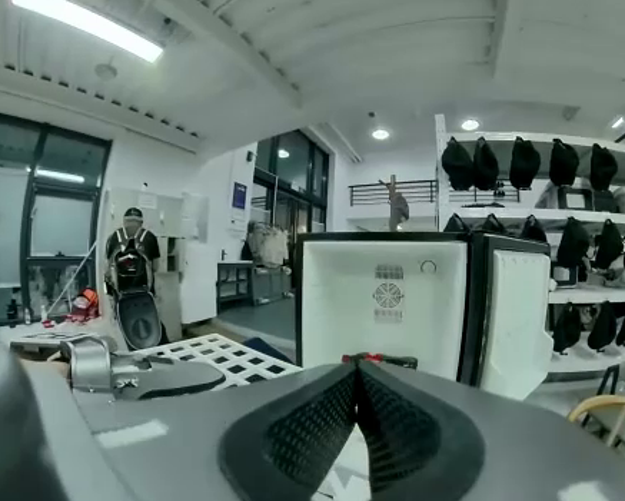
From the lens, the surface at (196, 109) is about two hundred sixty-five centimetres away.
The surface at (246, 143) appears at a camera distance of three hundred twenty-two centimetres.
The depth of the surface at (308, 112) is two hundred thirty-five centimetres.
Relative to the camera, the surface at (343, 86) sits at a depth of two hundred eleven centimetres.
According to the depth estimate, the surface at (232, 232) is four hundred twenty-five centimetres from the camera.
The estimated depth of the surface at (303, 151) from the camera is six hundred twenty-two centimetres.
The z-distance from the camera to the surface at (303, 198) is six hundred twenty-one centimetres.
